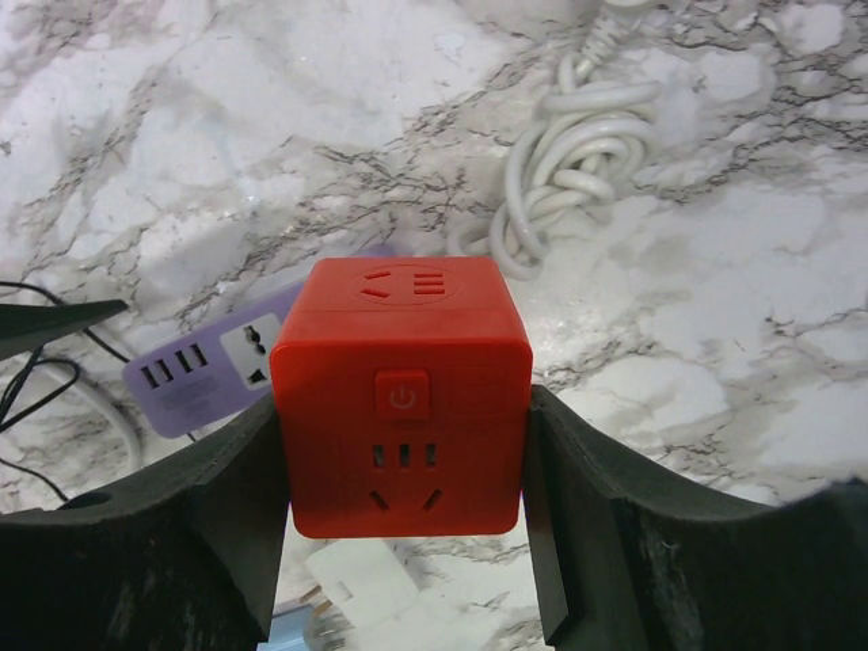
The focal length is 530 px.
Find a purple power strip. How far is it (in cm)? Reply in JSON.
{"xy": [191, 383], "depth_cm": 28.4}
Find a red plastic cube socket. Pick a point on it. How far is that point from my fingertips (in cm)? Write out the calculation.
Where the fingertips would meet: pixel (417, 399), depth ≈ 14.9 cm
Red plastic cube socket: pixel (402, 356), depth ≈ 11.6 cm
Ahead = object depth - fingertip depth = 11.6 - 14.9 = -3.3 cm
Right of the fingertips ≈ -0.2 cm
Down from the fingertips ≈ -1.4 cm
Total distance = √(ahead² + right² + down²) = √((-3.3)² + (-0.2)² + (-1.4)²) = 3.6 cm
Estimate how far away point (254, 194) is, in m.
0.285
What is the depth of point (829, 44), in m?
0.257
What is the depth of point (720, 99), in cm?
26.6
